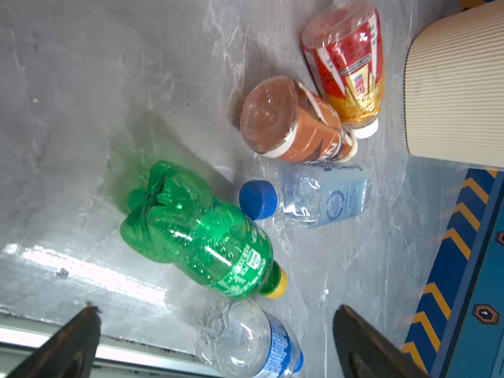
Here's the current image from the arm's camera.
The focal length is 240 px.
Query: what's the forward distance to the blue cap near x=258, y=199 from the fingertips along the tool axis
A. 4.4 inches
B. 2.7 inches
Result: A.
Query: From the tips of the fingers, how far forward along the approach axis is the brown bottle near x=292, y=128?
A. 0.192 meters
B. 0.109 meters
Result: B.
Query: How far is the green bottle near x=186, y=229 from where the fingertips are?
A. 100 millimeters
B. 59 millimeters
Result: B.
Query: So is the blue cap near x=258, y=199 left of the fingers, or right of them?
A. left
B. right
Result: B.
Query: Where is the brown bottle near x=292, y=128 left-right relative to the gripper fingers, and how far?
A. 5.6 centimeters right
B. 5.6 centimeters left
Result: A.
